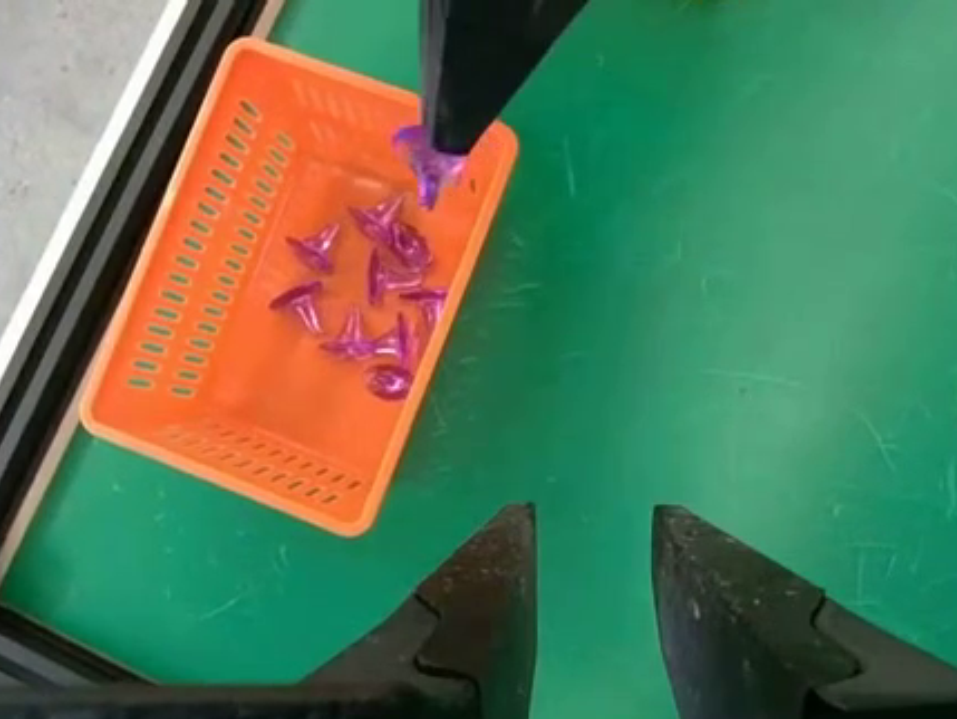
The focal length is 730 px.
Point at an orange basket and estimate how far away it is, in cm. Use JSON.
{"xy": [219, 394], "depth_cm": 30.5}
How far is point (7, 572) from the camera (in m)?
0.311
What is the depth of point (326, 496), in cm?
26.3
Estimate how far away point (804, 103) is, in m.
0.304
